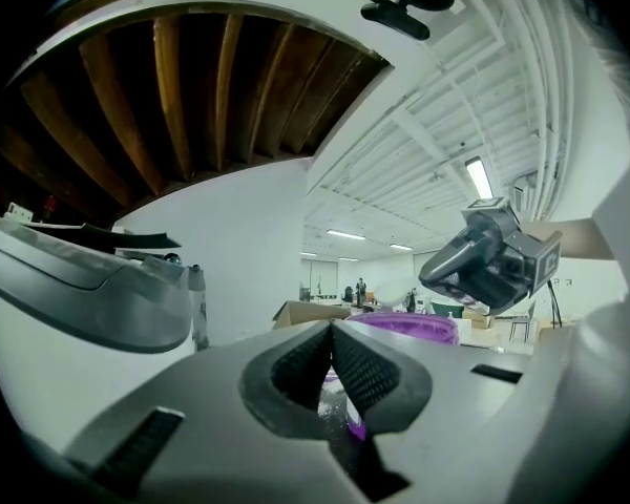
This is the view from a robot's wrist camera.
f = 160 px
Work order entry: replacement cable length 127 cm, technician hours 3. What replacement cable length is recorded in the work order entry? 127 cm
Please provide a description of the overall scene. The view is of a spacious indoor area with white walls, a white ceiling with exposed pipes, and a section of dark wooden beams at the upper left. A gripper with dark textured fingers occupies the foreground, with a purple object just beyond it and a grey and black mechanical device to the right. Tables, chairs and assorted equipment are visible in the background.
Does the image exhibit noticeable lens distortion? Yes, the view is strongly curved, as is typical of a wide-angle or fisheye lens.
What's the as-the-crow-flies distance from the point at (407, 327) to pixel (340, 312) in cm? Around 100.3 cm.
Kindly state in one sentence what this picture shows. The picture shows a wide-angle view past the dark fingers of a gripper into a white-walled workspace containing a purple object and robotic equipment.
